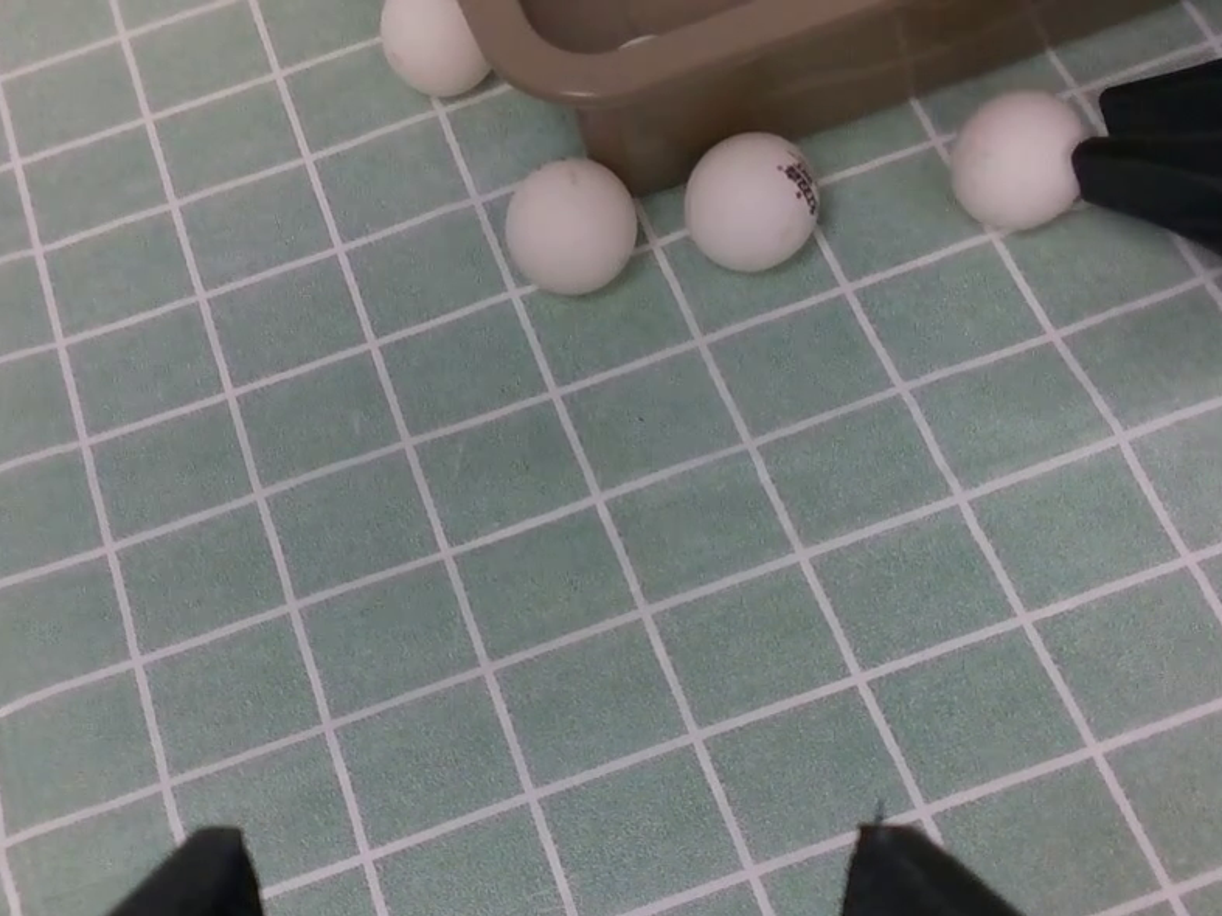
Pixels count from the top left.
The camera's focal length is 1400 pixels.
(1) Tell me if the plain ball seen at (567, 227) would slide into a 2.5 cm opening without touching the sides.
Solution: No.
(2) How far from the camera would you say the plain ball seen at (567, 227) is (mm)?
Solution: About 407 mm from the camera.
